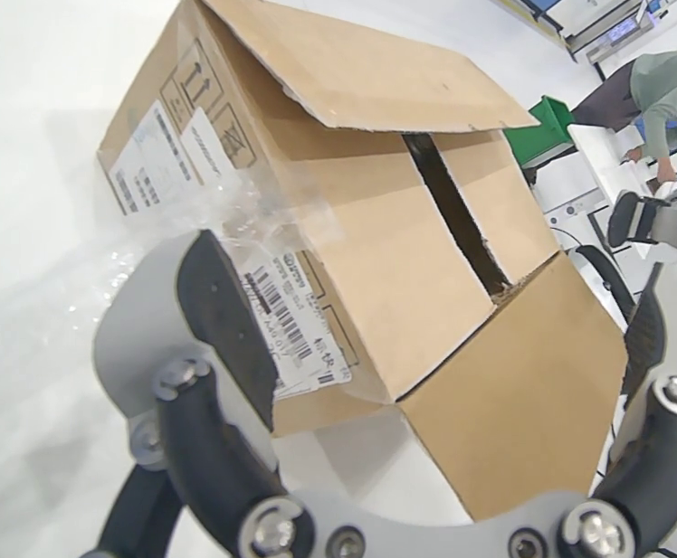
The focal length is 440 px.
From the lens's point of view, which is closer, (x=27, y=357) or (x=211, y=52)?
(x=211, y=52)

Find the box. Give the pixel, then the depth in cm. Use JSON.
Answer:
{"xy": [351, 202], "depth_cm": 23.9}

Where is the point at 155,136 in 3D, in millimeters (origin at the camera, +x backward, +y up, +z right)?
(-281, 87, -110)

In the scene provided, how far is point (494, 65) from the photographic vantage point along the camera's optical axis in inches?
115.88

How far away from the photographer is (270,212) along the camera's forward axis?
224 mm

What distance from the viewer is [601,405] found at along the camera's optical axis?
0.944ft

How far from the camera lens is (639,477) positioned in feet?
0.201

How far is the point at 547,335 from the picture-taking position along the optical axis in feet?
1.005

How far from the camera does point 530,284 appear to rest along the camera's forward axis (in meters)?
0.342

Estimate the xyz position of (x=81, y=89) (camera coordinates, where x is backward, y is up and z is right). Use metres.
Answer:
(-0.353, 0.143, -0.193)

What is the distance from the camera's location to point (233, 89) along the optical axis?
0.221 meters

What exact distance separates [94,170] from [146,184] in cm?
6.1

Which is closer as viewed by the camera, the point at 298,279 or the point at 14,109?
the point at 298,279

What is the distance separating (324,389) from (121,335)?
0.528 ft

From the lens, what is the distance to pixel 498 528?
0.185 ft

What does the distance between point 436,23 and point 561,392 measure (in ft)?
9.344
